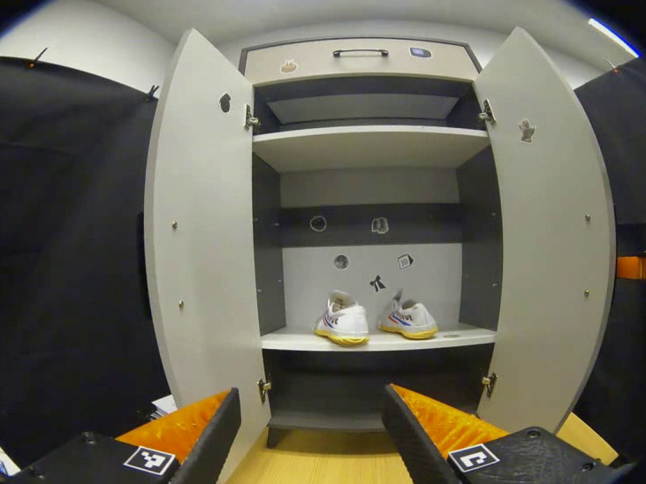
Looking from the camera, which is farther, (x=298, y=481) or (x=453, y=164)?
(x=453, y=164)

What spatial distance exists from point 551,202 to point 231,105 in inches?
20.25

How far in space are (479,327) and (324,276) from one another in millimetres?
411

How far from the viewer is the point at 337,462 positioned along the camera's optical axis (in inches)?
16.10

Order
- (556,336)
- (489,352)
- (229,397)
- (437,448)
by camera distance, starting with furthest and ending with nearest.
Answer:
(489,352) > (556,336) > (229,397) > (437,448)

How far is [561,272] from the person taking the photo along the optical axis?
26.6 cm

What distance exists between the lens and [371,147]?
1.853 feet

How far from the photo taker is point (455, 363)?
598 millimetres

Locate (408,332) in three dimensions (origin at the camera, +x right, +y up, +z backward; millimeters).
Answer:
(159, -186, -475)

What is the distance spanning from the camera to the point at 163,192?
0.262 m

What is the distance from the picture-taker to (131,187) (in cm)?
86.6

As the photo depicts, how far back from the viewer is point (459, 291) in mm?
682

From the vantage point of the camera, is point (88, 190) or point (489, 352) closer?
point (489, 352)

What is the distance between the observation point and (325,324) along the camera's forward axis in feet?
1.716

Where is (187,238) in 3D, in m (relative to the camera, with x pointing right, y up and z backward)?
(-0.158, 0.007, -0.304)

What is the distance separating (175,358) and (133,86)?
124.7 cm

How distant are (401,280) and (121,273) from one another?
92.2 cm

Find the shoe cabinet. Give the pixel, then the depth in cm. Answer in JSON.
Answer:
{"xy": [364, 59], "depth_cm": 47.2}
